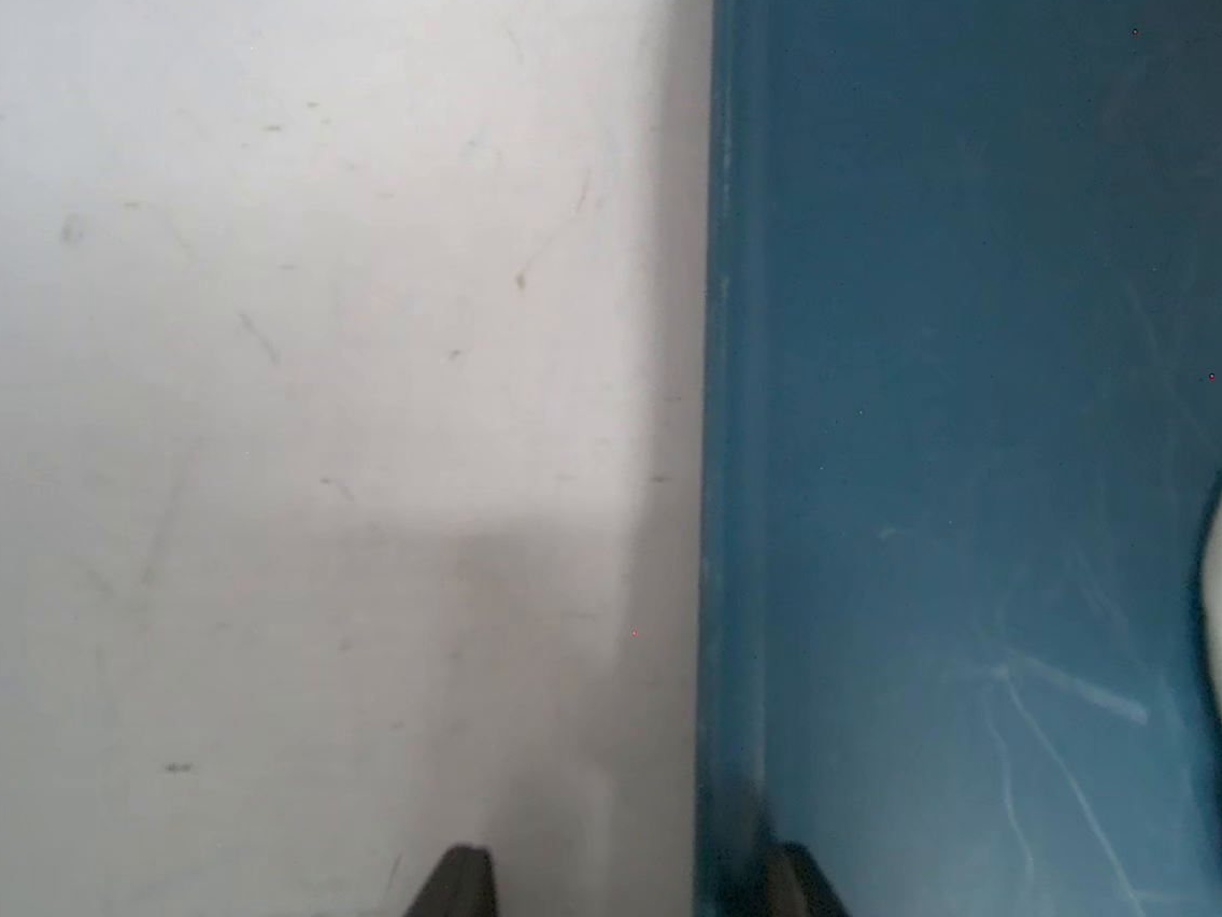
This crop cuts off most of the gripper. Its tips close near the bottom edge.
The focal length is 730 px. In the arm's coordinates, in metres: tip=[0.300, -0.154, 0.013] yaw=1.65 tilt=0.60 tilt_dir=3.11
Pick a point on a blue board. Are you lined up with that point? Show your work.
Blue board: pixel (1159, 108)
Spot straight below the gripper: (632, 862)
Offset right in the image ~ 0.078 m
Offset up in the image ~ 0.100 m
Image right, in the arm's axes = (cos(yaw), sin(yaw)) = (cos(1.65), sin(1.65)) = (-0.079, 0.997)
Image up, in the arm's axes = (-sin(yaw), cos(yaw)) = (-0.997, -0.079)
Move = offset right * image right + offset up * image up = 0.078 * (-0.079, 0.997) + 0.100 * (-0.997, -0.079) = (-0.106, 0.070) m
New position = tip + move = (0.300, -0.154) + (-0.106, 0.070) = (0.194, -0.084) m
Length of the move = sqrt((-0.106)**2 + 0.070**2) = 0.127 m
Lined up (within 0.02 m)? 0.127 >= 0.02, so no
